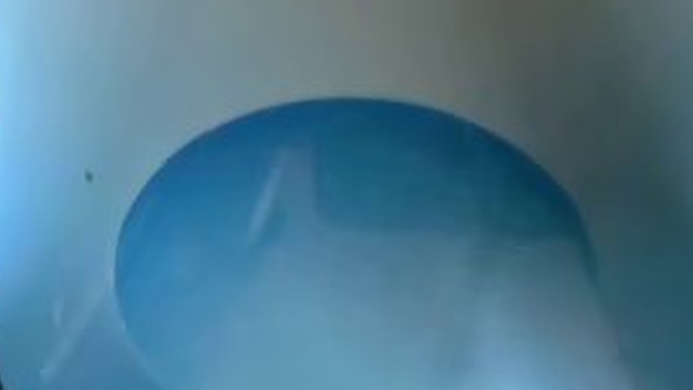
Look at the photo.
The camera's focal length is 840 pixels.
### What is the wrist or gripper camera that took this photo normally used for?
Giving a robot a close-up view

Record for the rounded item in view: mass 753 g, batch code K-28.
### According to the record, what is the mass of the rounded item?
753 g

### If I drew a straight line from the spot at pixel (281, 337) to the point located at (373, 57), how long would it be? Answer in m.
0.030

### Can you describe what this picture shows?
A blurry close-up shows a large, rounded blue shape with hazy pale reflections across it, set against a smooth greyish background.

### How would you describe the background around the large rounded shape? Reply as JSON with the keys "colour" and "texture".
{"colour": "pale grey", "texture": "smooth and blurry"}

